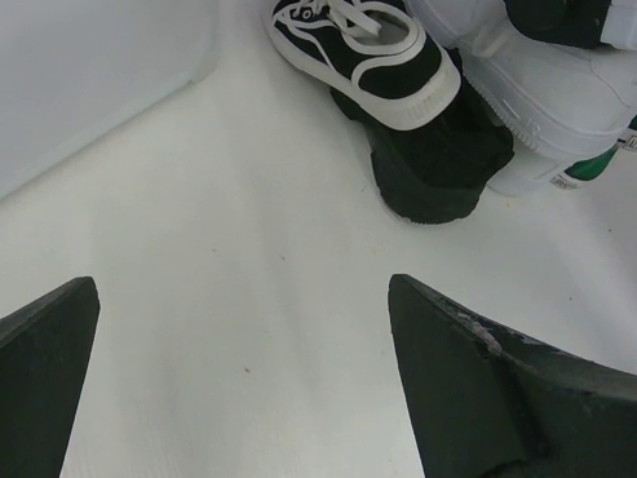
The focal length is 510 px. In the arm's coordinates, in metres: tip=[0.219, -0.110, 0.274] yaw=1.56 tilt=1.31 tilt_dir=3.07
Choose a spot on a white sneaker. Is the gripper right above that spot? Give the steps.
White sneaker: pixel (569, 100)
Going straight down, the gripper lands at: (168, 386)
Gap right in the image ≈ 0.293 m
Gap up in the image ≈ 0.207 m
Image right, in the arm's axes = (cos(yaw), sin(yaw)) = (cos(1.56), sin(1.56)) = (0.011, 1.000)
Image up, in the arm's axes = (-sin(yaw), cos(yaw)) = (-1.000, 0.011)
Move = gap right × image right + gap up × image up = 0.293 × (0.011, 1.000) + 0.207 × (-1.000, 0.011) = (-0.204, 0.295) m
Goal = tip + move = (0.219, -0.110) + (-0.204, 0.295) = (0.015, 0.185) m
Length of the move = √((-0.204)² + 0.295²) = 0.359 m
Lined up (within 0.02 m)? 0.359 ≥ 0.02, so no
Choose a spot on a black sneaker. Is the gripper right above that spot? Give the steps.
Black sneaker: pixel (336, 29)
Going straight down, the gripper lands at: (168, 386)
Gap right in the image ≈ 0.121 m
Gap up in the image ≈ 0.290 m
Image right, in the arm's axes = (cos(yaw), sin(yaw)) = (cos(1.56), sin(1.56)) = (0.011, 1.000)
Image up, in the arm's axes = (-sin(yaw), cos(yaw)) = (-1.000, 0.011)
Move = gap right × image right + gap up × image up = 0.121 × (0.011, 1.000) + 0.290 × (-1.000, 0.011) = (-0.289, 0.124) m
Goal = tip + move = (0.219, -0.110) + (-0.289, 0.124) = (-0.070, 0.014) m
Length of the move = √((-0.289)² + 0.124²) = 0.314 m
Lined up (within 0.02 m)? 0.314 ≥ 0.02, so no
